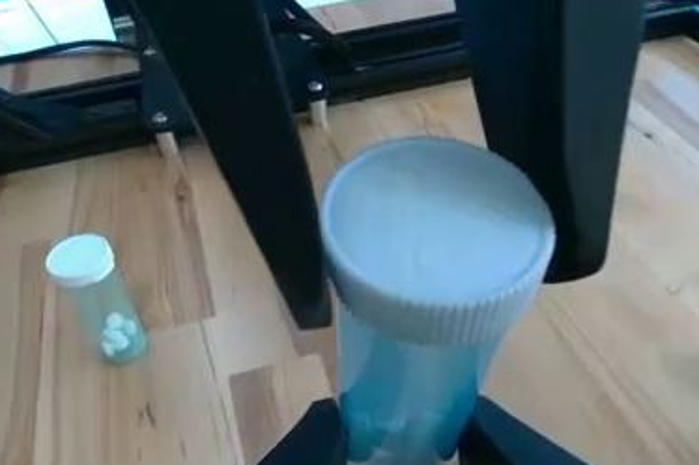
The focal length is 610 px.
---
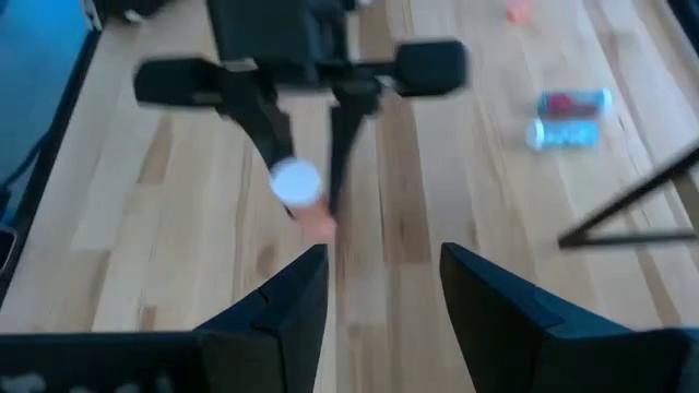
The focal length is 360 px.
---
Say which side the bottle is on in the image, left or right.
right
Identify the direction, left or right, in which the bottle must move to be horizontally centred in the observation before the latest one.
right
